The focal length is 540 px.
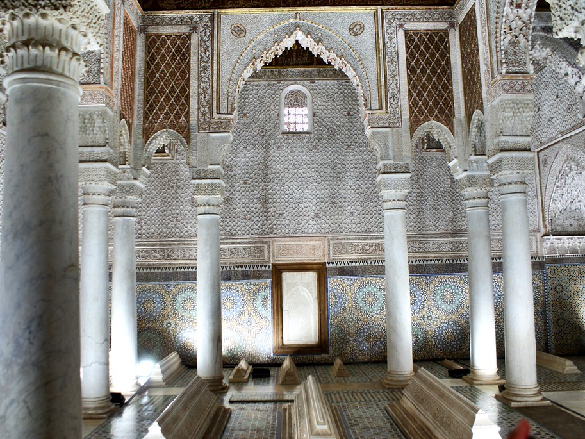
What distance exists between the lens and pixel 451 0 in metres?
7.61

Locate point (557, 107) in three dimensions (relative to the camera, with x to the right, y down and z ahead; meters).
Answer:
(4.71, -2.00, 9.46)

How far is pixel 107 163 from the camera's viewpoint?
6311 millimetres

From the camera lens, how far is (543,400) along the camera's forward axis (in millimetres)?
6322

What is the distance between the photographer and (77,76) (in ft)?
11.1

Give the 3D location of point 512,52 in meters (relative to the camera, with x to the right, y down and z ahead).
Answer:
(2.63, -1.99, 6.34)

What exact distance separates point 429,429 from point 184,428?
2301 millimetres

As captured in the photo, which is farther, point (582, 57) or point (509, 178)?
point (509, 178)

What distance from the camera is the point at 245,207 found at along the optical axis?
33.0 feet

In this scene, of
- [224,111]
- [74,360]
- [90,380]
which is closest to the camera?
[74,360]

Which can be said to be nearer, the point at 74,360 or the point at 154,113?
the point at 74,360

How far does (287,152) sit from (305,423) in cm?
606

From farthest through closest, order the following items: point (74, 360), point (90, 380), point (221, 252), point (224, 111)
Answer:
point (221, 252), point (224, 111), point (90, 380), point (74, 360)

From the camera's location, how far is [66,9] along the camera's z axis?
3242mm

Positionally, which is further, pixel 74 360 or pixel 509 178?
pixel 509 178

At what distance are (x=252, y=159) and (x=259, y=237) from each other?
1.47 m

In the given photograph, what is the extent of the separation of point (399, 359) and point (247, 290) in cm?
343

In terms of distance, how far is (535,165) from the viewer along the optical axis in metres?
10.1

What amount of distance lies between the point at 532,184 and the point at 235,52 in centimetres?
616

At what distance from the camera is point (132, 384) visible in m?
7.61

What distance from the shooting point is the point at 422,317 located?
9.77m

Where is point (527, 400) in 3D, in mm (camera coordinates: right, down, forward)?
(2711, 2083, 6131)

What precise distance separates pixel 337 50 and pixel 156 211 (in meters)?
4.65
